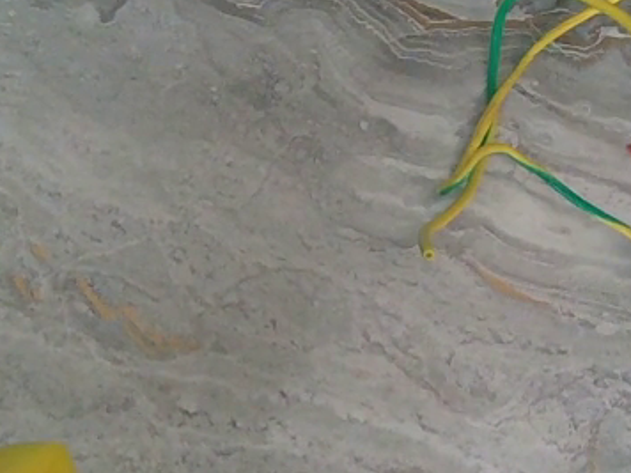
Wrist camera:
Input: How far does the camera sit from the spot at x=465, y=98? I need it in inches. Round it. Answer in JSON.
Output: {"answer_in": 8}
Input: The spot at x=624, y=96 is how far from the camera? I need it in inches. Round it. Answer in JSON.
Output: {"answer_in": 8}
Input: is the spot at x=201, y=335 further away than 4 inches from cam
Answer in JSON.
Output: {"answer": true}
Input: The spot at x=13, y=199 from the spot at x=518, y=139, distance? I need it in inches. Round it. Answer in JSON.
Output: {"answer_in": 5}
